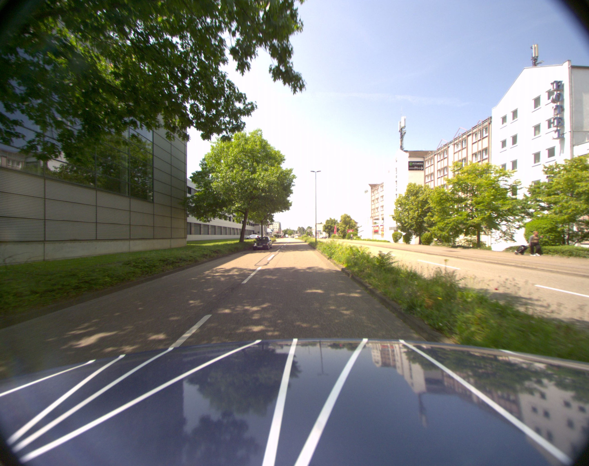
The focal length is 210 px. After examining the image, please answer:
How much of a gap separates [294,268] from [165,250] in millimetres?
15197

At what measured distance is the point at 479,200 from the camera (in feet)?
57.0

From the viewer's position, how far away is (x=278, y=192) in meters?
19.9

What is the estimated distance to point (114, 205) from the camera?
14.9 metres

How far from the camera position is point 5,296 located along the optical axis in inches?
164

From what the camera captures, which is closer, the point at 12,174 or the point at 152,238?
the point at 12,174

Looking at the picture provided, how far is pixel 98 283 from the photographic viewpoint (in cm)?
568

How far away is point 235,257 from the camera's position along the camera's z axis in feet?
50.2

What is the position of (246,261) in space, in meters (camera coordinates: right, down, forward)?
(-3.08, 1.64, 13.10)

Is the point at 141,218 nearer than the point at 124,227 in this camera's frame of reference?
No

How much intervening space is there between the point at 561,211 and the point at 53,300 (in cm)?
2435

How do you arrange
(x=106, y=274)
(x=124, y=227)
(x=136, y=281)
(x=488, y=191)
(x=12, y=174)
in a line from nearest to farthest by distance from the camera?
(x=106, y=274), (x=136, y=281), (x=12, y=174), (x=124, y=227), (x=488, y=191)

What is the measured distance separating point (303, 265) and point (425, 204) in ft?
76.9

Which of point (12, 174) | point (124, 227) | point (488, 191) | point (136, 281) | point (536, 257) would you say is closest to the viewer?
point (136, 281)

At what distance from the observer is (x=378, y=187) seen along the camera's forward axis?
63.9m

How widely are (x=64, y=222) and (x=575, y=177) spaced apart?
1107 inches

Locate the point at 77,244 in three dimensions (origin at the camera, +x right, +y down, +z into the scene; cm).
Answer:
(-1303, 52, 1233)

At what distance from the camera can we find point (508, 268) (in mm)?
10448

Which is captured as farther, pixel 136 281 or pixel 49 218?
pixel 49 218

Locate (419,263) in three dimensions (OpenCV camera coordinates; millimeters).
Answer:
(6943, 1585, 11591)

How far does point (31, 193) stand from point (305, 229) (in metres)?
58.4

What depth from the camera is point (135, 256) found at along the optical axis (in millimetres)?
13762

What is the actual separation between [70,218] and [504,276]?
2182 centimetres
